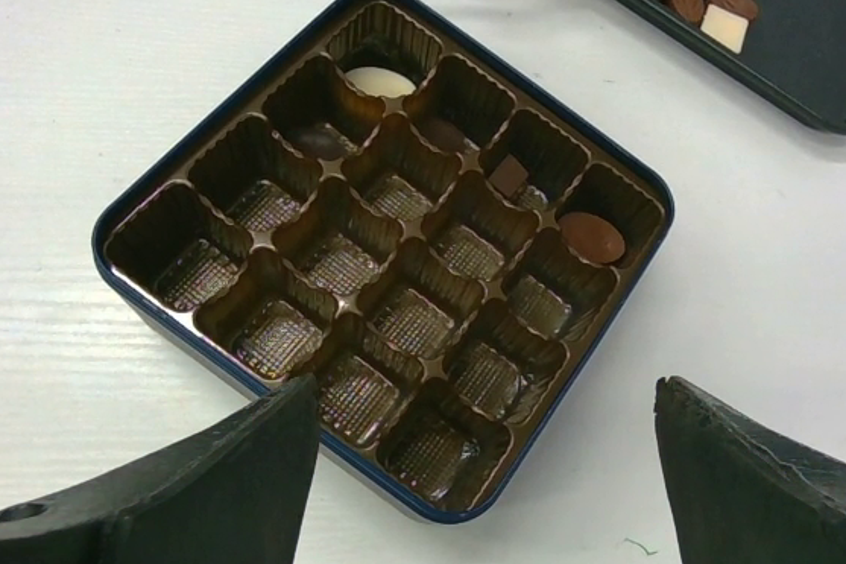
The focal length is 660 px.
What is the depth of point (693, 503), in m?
0.121
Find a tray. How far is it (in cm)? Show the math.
Location: (430, 256)
Edge pixels: (214, 111), (576, 373)
Apparent span = √((576 − 214)² + (373 − 111)²) = 447 px
Actual span ≈ 18.2 cm
Depth = focal length × actual span / apparent span = 660 × 18.2 / 447 = 26.9 cm
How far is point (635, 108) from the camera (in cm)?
38.5
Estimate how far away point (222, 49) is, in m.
0.339
